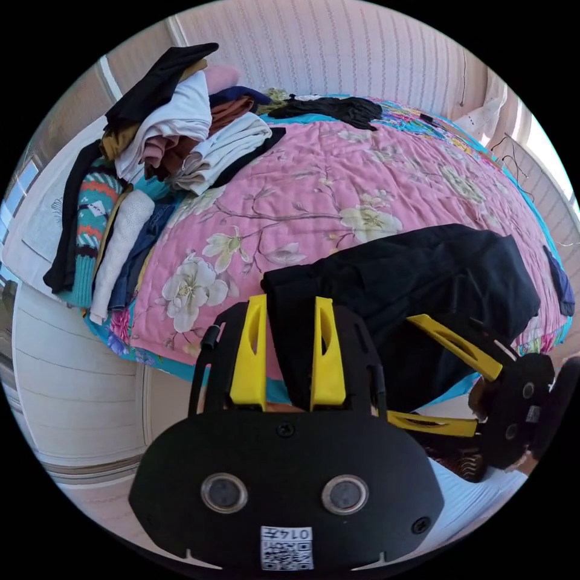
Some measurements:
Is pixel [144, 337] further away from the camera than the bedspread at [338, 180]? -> no
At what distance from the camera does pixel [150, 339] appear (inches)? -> About 11.6 in.
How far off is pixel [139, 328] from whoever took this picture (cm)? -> Roughly 30.0 cm.
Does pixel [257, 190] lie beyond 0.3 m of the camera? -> yes
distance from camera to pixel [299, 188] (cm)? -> Pixel [299, 188] sits about 35.2 cm away.
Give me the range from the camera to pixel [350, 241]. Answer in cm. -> About 29.0 cm.
